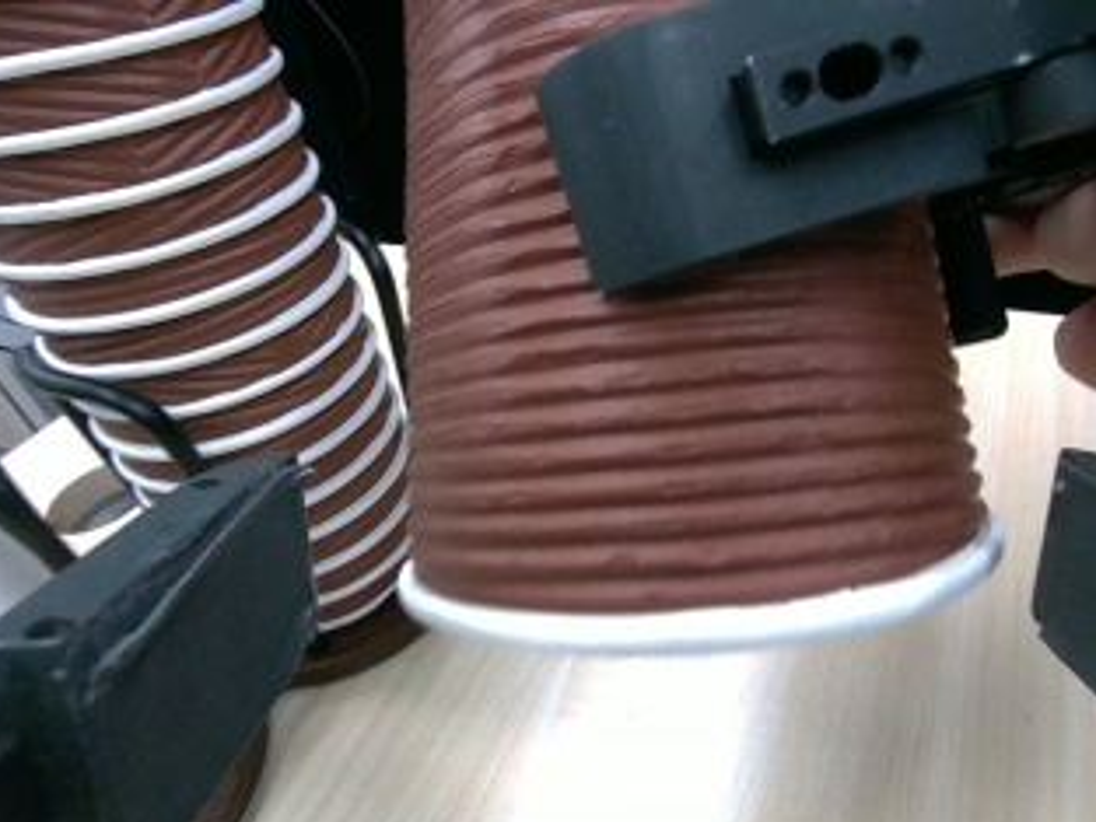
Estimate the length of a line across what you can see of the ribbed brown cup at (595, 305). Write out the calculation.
Real size: about 5.8 cm
Edge pixels: (410, 307), (938, 302)
Size in the image = sqrt((938 - 410)^2 + (307 - 302)^2) = 528 px
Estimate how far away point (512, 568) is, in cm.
7.5
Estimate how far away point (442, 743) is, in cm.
24.0
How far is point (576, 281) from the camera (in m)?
0.072
